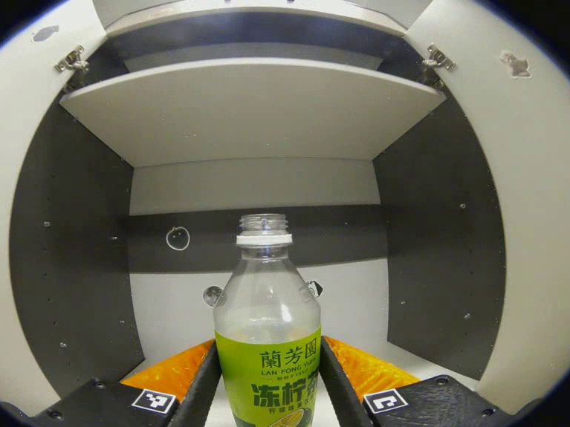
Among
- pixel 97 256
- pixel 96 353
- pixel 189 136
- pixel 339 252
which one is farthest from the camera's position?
pixel 339 252

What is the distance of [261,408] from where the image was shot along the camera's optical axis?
8.9 cm

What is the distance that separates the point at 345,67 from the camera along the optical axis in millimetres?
220

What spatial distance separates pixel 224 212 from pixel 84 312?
0.981ft

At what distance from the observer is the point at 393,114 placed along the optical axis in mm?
306

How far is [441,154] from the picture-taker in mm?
262

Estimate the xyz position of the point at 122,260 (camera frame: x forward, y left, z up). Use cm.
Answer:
(31.8, 26.6, -8.2)

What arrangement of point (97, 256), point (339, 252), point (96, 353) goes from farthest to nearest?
1. point (339, 252)
2. point (97, 256)
3. point (96, 353)

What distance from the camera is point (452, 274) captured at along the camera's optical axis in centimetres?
24.6

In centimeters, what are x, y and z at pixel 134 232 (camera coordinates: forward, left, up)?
(36.3, 27.0, -3.4)

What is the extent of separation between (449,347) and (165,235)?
0.503 meters

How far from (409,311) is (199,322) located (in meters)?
0.372

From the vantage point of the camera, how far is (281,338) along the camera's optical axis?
0.097 metres

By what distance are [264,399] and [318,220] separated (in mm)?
376

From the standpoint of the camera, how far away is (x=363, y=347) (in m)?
0.379

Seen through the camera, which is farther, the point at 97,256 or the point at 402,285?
the point at 402,285

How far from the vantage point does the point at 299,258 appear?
0.421 meters

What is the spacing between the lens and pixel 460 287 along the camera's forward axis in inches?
8.96

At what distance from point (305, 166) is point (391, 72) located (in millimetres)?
275

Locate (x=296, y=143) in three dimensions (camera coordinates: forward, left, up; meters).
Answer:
(0.405, -0.021, 0.141)

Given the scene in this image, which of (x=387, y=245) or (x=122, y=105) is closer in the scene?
(x=122, y=105)

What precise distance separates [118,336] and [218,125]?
39.3cm

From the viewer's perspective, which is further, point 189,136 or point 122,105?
point 189,136
